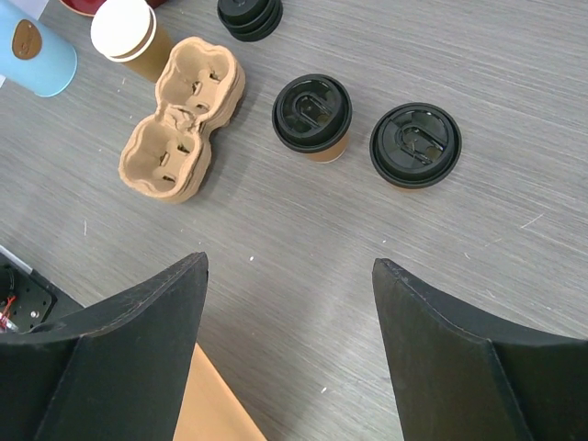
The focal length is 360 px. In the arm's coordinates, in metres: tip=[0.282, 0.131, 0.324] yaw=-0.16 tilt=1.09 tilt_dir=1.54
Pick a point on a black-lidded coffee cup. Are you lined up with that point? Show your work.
Black-lidded coffee cup: pixel (310, 115)
Where the gripper would land if it went straight down: (352, 282)
Offset right in the picture ≈ -0.031 m
Offset up in the picture ≈ 0.173 m
Picture right, in the arm's axes = (cos(yaw), sin(yaw)) = (cos(-0.16), sin(-0.16)) = (0.987, -0.159)
Picture up, in the arm's axes = (-sin(yaw), cos(yaw)) = (0.159, 0.987)
Move = offset right × picture right + offset up × picture up = -0.031 × (0.987, -0.159) + 0.173 × (0.159, 0.987) = (-0.003, 0.176) m
New position = tip + move = (0.282, 0.131) + (-0.003, 0.176) = (0.279, 0.307) m
Distance to move = √((-0.003)² + 0.176²) = 0.176 m
Lined up (within 0.02 m)? 0.176 ≥ 0.02, so no
